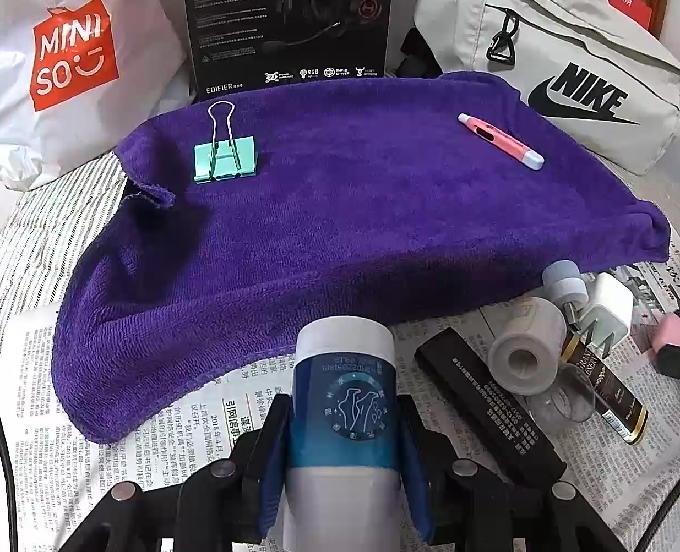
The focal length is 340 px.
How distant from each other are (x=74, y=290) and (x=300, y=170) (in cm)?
15.2

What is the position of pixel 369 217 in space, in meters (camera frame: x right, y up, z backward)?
(0.016, 0.033, -0.184)

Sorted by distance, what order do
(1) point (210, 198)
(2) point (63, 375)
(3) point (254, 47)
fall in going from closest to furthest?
1. (2) point (63, 375)
2. (1) point (210, 198)
3. (3) point (254, 47)

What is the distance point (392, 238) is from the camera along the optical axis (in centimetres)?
17.5

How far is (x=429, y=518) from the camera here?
0.06m

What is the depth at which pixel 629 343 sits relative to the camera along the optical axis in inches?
5.52

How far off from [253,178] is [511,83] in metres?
0.28

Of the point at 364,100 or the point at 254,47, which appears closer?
the point at 364,100

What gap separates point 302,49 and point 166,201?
256 millimetres

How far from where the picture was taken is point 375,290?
0.12 m

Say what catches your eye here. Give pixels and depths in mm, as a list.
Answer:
- dark gold-trimmed tube [606, 393]: 112 mm
- pink pen-like stick [502, 140]: 246 mm
- purple towel [347, 211]: 187 mm
- blue-and-white cylindrical bottle [342, 410]: 88 mm
- white roll [526, 355]: 113 mm
- white plug adapter [606, 310]: 126 mm

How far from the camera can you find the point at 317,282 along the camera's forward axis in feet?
0.38

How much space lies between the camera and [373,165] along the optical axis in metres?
0.22

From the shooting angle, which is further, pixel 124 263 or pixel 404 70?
pixel 404 70

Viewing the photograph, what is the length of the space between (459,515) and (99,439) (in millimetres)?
136

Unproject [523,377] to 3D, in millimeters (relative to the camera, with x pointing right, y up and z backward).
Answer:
(70, -37, -110)

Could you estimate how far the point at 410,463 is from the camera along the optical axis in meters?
0.08

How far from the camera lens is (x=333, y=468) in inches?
3.09
